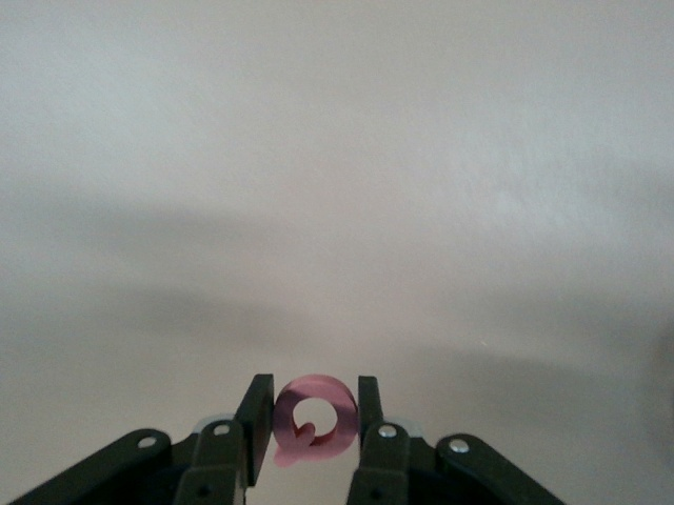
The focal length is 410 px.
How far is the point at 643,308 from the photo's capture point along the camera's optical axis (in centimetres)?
32.5

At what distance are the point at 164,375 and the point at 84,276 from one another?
0.104 m

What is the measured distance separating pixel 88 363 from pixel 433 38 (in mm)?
377

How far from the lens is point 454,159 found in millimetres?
311

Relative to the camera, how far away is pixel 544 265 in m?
0.321

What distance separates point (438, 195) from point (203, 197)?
182 mm

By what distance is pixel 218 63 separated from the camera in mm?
304

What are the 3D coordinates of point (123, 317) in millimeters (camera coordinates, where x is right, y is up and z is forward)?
(-178, -49, 333)

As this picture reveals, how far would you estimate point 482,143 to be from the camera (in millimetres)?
308

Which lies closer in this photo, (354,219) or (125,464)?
(125,464)

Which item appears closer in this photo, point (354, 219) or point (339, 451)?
point (339, 451)

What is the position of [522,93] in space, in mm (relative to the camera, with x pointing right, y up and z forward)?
(136, 123, 303)

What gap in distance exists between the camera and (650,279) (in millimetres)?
322

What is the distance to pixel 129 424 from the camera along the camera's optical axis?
34.6 cm

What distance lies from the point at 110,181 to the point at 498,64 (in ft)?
1.016

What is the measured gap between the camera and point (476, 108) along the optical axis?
1.001 feet

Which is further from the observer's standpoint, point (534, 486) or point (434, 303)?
point (434, 303)

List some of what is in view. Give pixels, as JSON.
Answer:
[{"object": "pink letter", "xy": [313, 420]}]
